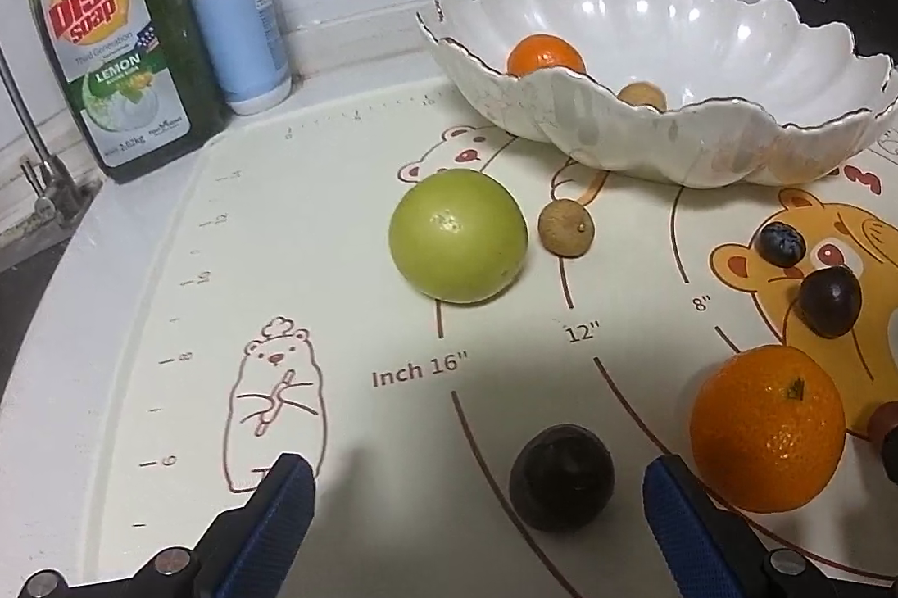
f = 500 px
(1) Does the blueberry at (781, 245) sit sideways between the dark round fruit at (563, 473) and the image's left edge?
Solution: no
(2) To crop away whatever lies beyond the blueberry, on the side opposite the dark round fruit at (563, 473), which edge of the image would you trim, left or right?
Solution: right
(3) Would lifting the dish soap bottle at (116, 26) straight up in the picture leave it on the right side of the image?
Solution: no
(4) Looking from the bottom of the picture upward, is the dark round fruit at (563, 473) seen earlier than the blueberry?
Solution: yes
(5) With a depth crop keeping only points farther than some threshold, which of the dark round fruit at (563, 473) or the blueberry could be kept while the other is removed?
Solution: the blueberry
